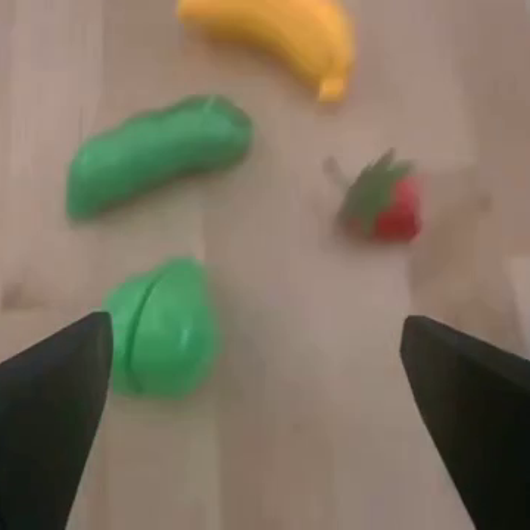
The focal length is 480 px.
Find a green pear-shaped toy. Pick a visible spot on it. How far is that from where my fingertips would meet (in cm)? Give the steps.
Where the fingertips would meet: at (263, 343), depth ≈ 10.9 cm
Green pear-shaped toy: at (158, 304), depth ≈ 17.2 cm
Ahead = object depth − fingertip depth = 17.2 − 10.9 = 6.3 cm
Right of the fingertips ≈ -3.2 cm
Down from the fingertips ≈ -0.3 cm
Straight-line distance = √(ahead² + right² + down²) = √(6.3² + (-3.2)² + (-0.3)²) = 7.1 cm
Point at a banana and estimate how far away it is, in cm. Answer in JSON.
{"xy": [299, 28], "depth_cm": 22.9}
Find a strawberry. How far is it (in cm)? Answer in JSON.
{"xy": [382, 218], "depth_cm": 20.4}
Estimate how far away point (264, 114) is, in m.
0.244
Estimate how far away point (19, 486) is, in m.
0.065
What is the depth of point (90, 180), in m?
0.209
